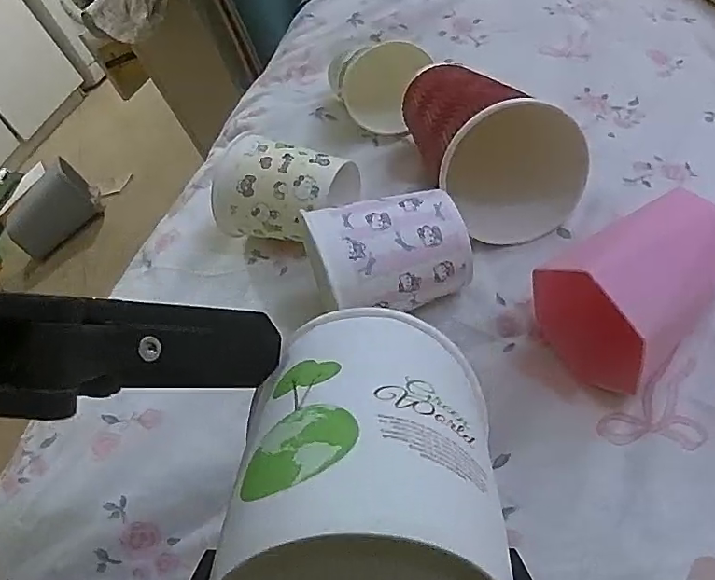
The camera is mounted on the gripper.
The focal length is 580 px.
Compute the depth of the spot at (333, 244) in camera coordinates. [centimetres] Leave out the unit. 26
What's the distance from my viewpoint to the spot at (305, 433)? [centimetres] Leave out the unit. 9
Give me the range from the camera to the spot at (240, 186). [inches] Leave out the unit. 13
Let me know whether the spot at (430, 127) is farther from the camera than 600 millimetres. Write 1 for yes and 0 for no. 0
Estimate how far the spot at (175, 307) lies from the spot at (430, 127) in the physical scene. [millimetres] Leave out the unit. 235
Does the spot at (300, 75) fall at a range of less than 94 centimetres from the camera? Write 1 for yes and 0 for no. 1
